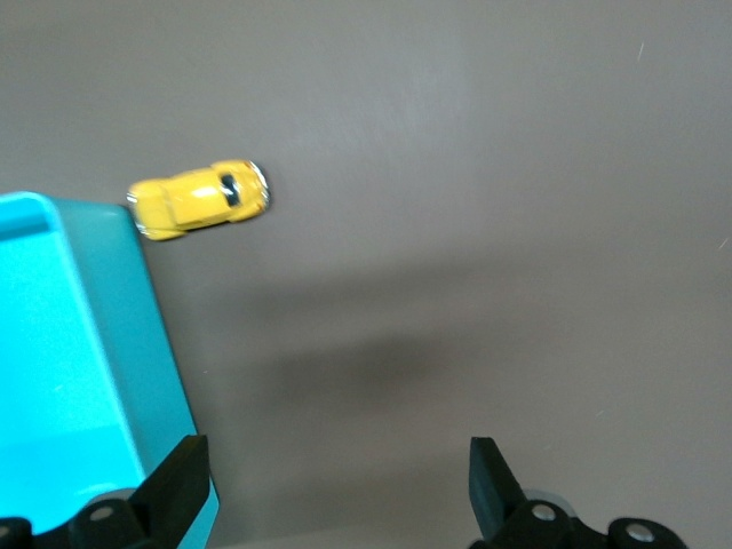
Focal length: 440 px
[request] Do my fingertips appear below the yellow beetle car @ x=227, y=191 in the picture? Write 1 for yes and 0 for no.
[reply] 1
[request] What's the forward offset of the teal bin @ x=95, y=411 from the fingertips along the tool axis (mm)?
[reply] 240mm
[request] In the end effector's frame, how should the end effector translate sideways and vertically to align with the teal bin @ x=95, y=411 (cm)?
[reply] left by 24.6cm, down by 8.2cm
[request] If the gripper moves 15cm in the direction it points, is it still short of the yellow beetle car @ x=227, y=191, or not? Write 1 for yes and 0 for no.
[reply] 1
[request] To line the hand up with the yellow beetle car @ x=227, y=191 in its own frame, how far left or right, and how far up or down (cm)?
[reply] left by 10.0cm, up by 11.4cm
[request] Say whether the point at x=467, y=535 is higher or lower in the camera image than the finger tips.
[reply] lower
